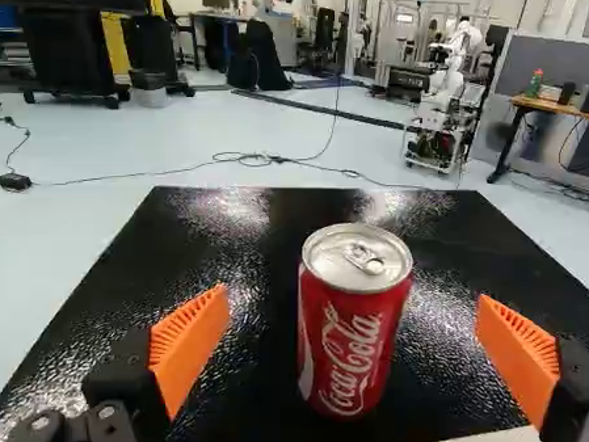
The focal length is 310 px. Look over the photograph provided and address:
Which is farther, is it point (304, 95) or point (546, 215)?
point (304, 95)

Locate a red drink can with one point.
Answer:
(354, 333)

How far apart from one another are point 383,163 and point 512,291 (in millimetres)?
2705

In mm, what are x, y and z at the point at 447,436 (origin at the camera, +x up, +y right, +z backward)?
(-137, 96, -180)

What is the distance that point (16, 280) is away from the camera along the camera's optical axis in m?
1.456

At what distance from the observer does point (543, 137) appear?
2.596 meters

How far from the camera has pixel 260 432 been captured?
197 millimetres

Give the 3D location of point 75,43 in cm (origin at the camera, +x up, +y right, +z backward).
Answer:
(174.2, -212.0, -355.5)

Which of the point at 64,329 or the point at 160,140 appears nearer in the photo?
the point at 64,329

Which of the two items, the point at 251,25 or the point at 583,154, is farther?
the point at 251,25

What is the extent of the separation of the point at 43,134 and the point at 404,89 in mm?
5008

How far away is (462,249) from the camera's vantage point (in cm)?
33.7

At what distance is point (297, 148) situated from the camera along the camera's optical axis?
304.1 cm

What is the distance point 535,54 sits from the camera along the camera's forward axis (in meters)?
2.403

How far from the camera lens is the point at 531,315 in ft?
0.813

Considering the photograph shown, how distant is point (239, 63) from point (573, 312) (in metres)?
5.732

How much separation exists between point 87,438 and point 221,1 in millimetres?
7233

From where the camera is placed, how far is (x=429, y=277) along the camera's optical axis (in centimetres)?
30.4
